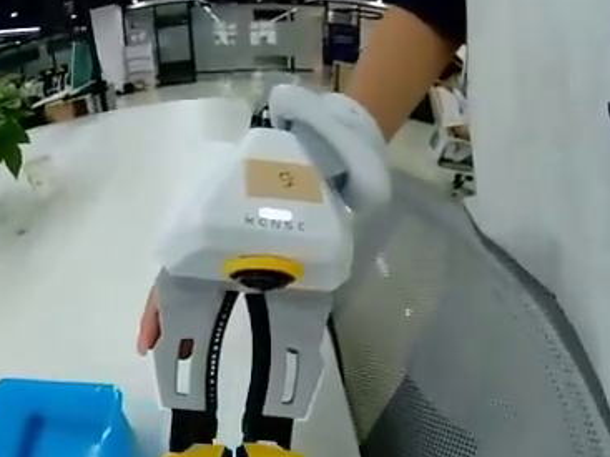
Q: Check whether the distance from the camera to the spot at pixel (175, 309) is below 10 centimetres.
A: Nope
